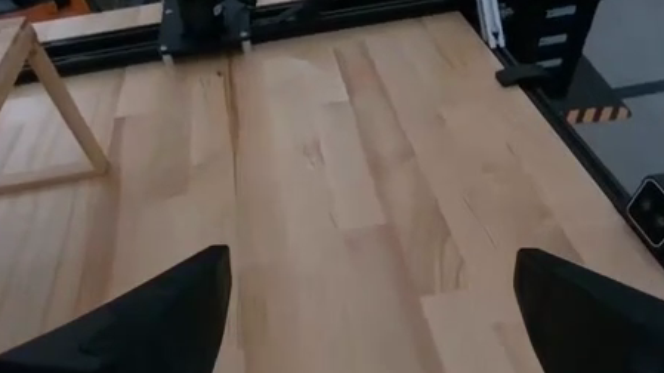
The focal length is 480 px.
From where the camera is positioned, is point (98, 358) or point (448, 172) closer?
point (98, 358)

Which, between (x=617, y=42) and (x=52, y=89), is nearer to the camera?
(x=52, y=89)

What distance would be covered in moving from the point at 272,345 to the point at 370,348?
7.3cm

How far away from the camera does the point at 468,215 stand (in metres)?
0.426

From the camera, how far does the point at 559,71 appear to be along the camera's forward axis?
77.8 centimetres

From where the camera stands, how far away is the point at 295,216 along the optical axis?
44.3 centimetres

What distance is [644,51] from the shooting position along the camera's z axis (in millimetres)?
2101

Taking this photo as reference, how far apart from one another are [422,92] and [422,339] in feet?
1.015

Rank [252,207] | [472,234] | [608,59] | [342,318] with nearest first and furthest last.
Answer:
[342,318], [472,234], [252,207], [608,59]

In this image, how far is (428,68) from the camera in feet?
1.949

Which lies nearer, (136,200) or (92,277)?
(92,277)

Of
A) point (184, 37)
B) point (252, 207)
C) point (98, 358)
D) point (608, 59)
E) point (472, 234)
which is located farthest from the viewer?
point (608, 59)

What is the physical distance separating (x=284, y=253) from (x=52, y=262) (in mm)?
210

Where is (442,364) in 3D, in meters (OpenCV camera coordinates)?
(0.078, 0.126, 0.334)

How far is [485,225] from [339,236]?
129 mm

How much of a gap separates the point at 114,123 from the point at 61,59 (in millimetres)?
171

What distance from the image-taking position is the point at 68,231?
45.4cm

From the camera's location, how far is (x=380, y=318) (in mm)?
364

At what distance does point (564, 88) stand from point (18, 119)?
0.807 m

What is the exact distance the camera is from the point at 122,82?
629 millimetres

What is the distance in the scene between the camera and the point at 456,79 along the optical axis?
0.574m

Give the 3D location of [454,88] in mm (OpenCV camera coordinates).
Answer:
(144, -115, 560)

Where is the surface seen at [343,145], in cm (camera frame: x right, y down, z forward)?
(1.3, -4.3, 50.6)
